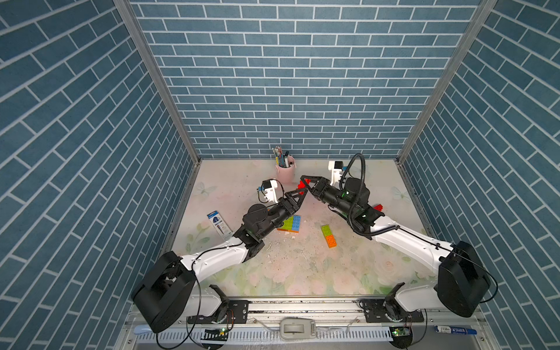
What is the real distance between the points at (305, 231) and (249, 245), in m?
0.395
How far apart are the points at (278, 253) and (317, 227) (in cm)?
20.8
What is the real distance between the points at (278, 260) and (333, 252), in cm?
23.1
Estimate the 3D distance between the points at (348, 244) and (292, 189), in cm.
38.0
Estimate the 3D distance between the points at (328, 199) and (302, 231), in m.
0.327
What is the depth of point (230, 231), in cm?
93.4
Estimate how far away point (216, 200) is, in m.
1.066
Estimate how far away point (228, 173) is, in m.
1.172
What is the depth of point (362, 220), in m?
0.605
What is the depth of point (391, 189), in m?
1.109
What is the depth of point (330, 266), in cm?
86.2
